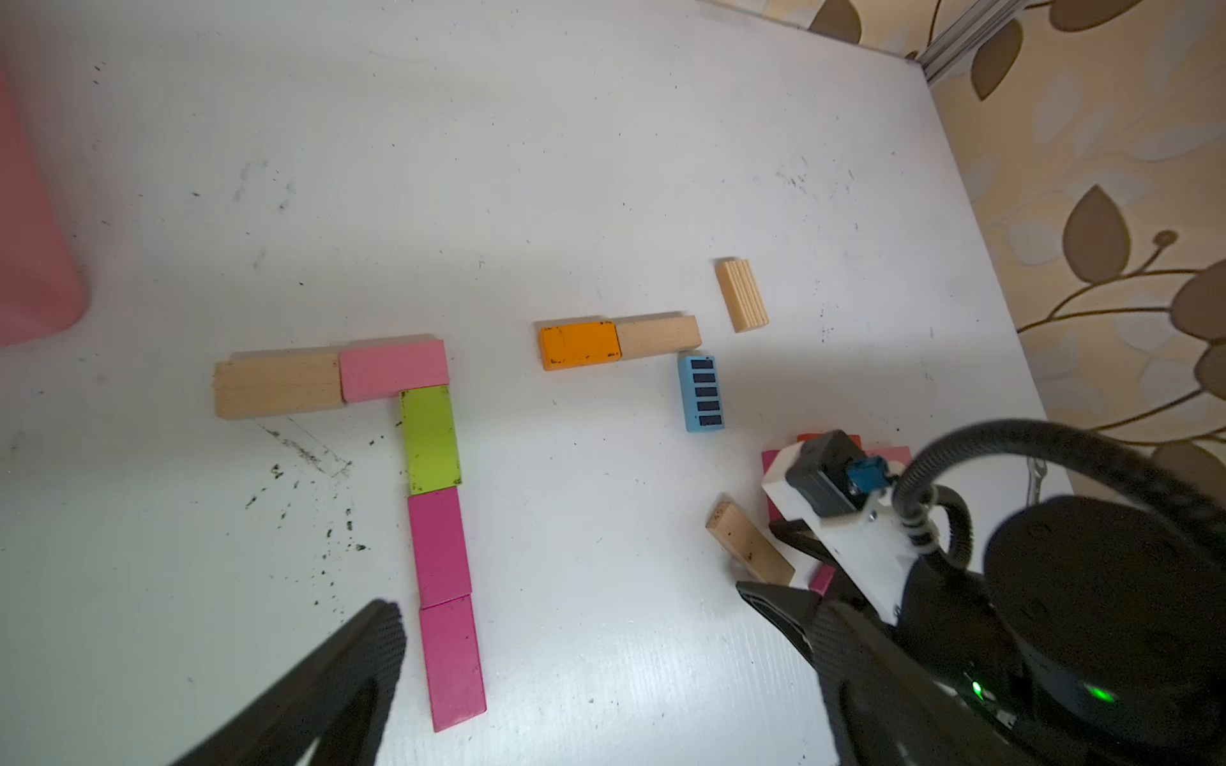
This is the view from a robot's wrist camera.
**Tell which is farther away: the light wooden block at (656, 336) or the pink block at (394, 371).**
light wooden block

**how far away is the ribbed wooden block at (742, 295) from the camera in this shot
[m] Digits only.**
0.377

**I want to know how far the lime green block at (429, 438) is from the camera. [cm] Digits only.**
26.2

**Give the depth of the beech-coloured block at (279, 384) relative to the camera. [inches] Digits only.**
9.5

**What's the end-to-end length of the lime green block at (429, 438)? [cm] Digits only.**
6.0

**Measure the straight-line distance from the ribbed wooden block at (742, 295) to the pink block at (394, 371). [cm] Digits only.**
28.2

